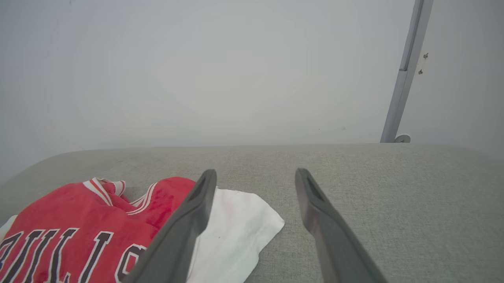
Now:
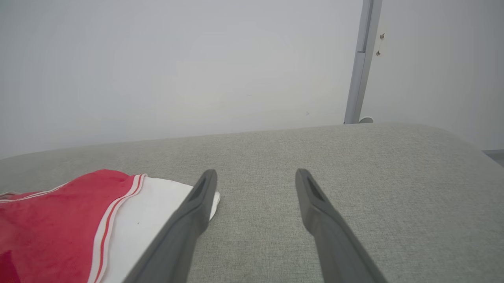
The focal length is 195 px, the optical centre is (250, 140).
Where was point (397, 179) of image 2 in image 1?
[444, 205]
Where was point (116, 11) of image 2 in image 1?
[172, 29]
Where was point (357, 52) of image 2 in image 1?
[399, 70]
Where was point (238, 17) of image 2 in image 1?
[284, 36]
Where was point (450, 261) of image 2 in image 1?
out of view
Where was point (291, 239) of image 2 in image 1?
hidden
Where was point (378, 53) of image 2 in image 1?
[420, 72]
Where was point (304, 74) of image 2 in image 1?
[344, 90]
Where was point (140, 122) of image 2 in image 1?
[182, 128]
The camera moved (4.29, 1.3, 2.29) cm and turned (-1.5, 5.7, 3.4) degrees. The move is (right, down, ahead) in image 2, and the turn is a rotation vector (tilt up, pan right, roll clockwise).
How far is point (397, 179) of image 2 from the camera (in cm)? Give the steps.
Match in image 1: (444, 205)
Lens distortion: too large to triangulate
Depth ≈ 23.9 cm
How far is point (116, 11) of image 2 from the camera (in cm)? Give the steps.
Match in image 1: (172, 29)
Lens distortion: too large to triangulate
Depth ≈ 40.5 cm
